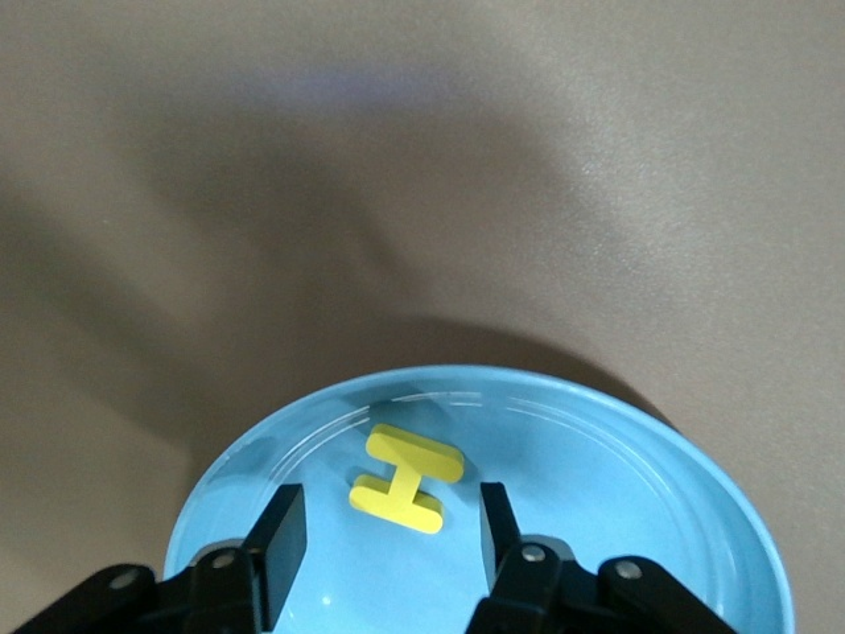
(1) Please report the distance between the fingertips and the blue plate located at (634,490). I need it in cm.
Solution: 7.8 cm
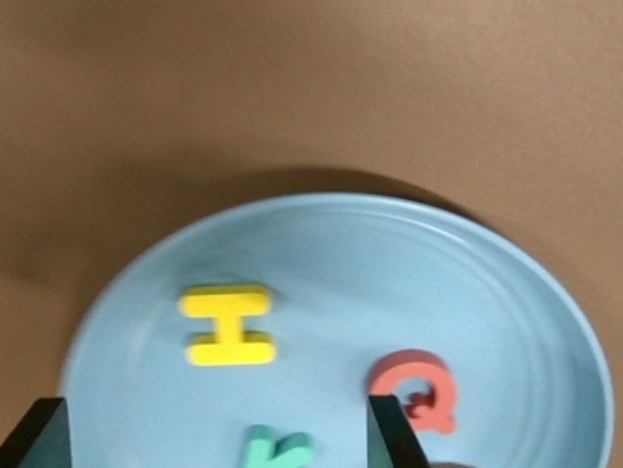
(2) Please report the distance between the fingertips and the sky-blue plate located at (517,314). I need it in cm.
Solution: 12.2 cm
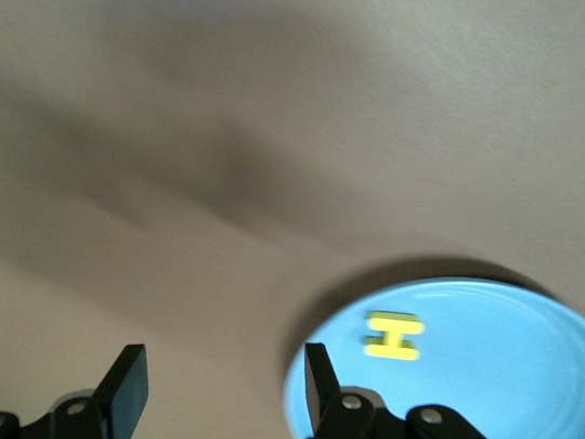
(3) Please report the distance between the fingertips and the blue plate located at (489,389). I need it in cm.
Solution: 20.7 cm
